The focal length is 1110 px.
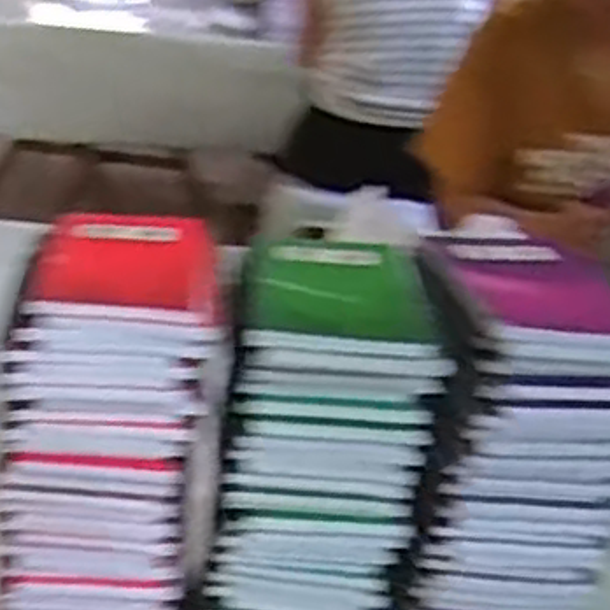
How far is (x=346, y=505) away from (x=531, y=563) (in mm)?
107

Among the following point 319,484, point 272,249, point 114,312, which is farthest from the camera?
point 272,249

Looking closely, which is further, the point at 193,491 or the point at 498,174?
the point at 498,174

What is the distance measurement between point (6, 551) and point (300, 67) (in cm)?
224.1

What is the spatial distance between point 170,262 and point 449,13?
198.0cm

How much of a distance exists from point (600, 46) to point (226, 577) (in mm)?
1161

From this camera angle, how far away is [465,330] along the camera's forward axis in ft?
1.819

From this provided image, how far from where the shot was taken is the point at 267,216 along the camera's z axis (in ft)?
8.517

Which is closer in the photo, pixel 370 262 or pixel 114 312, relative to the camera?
pixel 114 312

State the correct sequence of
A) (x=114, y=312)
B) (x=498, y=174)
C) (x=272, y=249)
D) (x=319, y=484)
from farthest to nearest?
1. (x=498, y=174)
2. (x=272, y=249)
3. (x=319, y=484)
4. (x=114, y=312)

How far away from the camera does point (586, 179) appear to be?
1475 millimetres

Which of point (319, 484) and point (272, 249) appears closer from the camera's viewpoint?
point (319, 484)

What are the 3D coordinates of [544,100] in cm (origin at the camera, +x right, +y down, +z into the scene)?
(32.0, -27.6, 158.1)

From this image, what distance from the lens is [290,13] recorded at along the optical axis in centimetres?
274.7

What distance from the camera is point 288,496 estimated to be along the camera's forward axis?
559 mm

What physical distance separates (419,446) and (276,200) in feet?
6.629

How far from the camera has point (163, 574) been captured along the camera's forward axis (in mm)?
564

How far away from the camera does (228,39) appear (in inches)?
113.94

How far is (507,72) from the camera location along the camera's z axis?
1.596 metres

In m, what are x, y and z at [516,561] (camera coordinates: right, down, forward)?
(0.109, 0.134, 0.590)

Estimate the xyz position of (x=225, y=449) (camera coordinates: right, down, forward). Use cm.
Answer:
(-4.0, 7.2, 54.9)

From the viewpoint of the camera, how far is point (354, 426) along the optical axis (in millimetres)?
540

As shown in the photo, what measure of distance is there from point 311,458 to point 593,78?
1.140 m
